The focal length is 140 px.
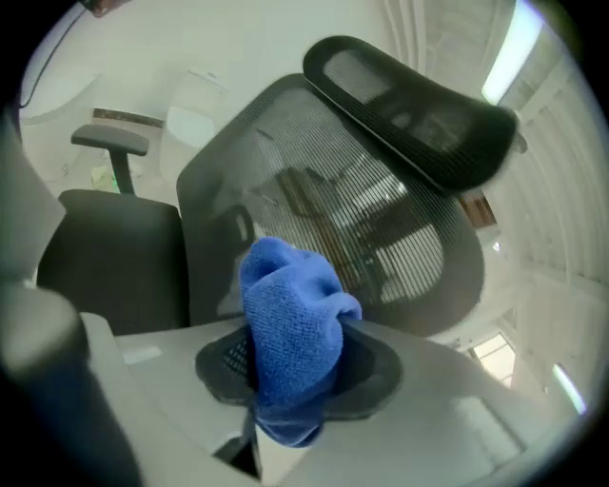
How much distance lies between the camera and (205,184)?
0.874ft

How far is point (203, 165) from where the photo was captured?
0.281 meters

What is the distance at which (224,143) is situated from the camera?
0.268m

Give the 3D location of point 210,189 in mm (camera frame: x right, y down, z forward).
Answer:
(-186, -105, 255)

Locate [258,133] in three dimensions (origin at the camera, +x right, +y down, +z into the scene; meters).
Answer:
(-0.087, -0.211, 0.239)

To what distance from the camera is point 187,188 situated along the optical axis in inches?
11.55

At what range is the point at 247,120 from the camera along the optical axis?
25.7cm

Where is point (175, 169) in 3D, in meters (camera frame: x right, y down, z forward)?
(-0.919, -0.519, 0.781)

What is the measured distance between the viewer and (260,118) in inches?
9.64

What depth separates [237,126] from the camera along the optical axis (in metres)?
0.265

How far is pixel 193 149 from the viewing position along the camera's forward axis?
2.250 ft

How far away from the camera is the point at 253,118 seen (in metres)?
0.252

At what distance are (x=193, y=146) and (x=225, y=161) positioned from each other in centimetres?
76.8
